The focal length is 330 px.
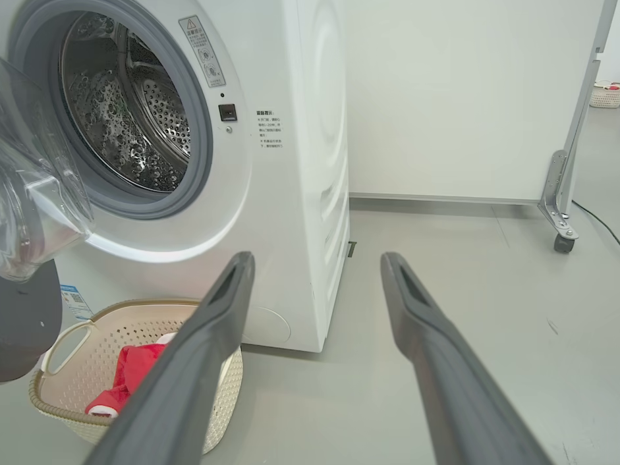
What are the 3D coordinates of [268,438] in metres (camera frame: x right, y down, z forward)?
(-0.069, 0.336, 0.494)

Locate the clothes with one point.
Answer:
(137, 370)

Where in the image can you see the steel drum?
(134, 114)

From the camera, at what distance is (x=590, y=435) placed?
0.44 meters

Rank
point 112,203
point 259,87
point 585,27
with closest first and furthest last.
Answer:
point 259,87 < point 112,203 < point 585,27

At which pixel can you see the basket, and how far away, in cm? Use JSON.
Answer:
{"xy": [42, 398], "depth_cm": 43.4}

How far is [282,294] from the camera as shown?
557mm

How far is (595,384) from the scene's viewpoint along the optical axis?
51.6 centimetres

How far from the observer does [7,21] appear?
0.41 m

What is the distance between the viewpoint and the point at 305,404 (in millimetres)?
544

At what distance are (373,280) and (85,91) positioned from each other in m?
0.71

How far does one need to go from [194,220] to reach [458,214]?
0.91 metres

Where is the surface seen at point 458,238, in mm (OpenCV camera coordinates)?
(447, 20, 978)

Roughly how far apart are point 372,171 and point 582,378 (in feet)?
2.46

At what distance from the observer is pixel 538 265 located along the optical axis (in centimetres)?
82.2

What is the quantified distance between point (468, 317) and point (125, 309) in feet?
2.32

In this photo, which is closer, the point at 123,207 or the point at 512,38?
the point at 123,207

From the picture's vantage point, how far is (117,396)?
0.46 meters

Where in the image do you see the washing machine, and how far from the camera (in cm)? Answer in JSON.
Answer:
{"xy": [279, 192], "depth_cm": 46.5}

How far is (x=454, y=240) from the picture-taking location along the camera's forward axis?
3.196 feet

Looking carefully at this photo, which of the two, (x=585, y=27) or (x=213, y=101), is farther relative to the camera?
(x=585, y=27)
